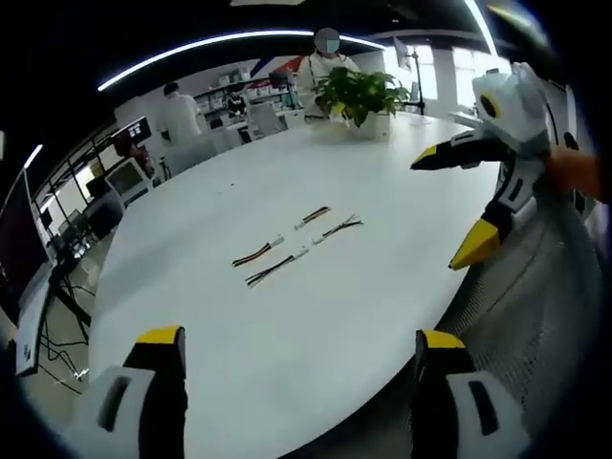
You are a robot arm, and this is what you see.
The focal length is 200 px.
viewer distance to the surface at (163, 171)	2.141 m
the surface at (256, 255) camera distance	0.312 m
the surface at (163, 171) to the surface at (326, 265) straight line	2.849 m
Distance (the surface at (229, 257), the surface at (256, 255))	0.051 m
the surface at (403, 306) distance to camera	0.205 m
closer to camera (the surface at (326, 265) vs the surface at (253, 203))	the surface at (326, 265)
the surface at (229, 257) depth (from camera)	0.321 m
